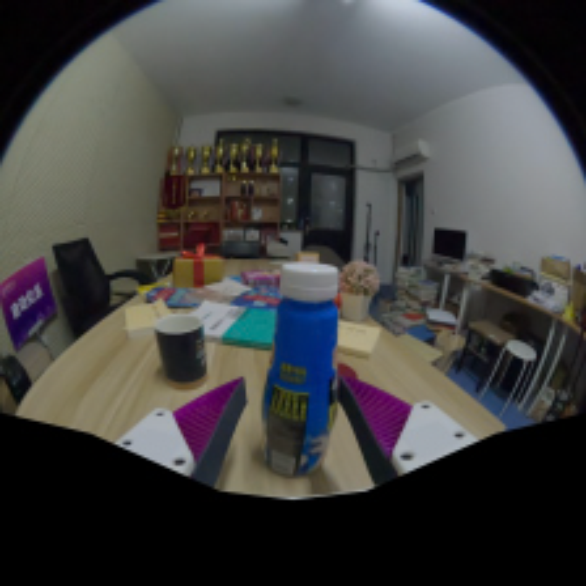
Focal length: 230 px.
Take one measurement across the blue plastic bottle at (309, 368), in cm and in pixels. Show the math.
Real span ≈ 4.8 cm
Edges: (271, 368), (336, 369)
Span in the image = √((336 − 271)² + (369 − 368)²) = 65 px
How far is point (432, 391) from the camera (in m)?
0.324
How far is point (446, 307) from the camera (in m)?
2.356
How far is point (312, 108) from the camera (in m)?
2.768
